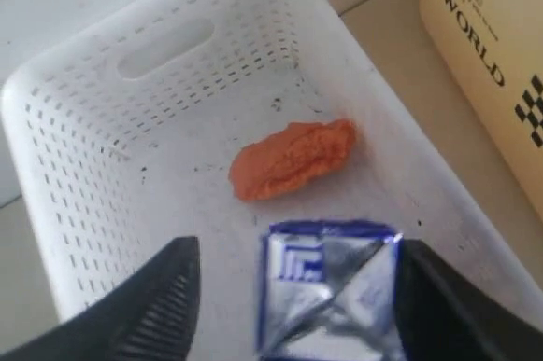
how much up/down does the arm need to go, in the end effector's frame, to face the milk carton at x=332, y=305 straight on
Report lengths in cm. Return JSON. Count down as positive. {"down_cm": 2.1}
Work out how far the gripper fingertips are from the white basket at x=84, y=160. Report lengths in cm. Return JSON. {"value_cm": 16.5}
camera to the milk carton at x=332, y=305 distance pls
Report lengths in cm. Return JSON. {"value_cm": 13.8}
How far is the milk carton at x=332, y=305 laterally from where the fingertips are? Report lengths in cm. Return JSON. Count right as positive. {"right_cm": 0.9}
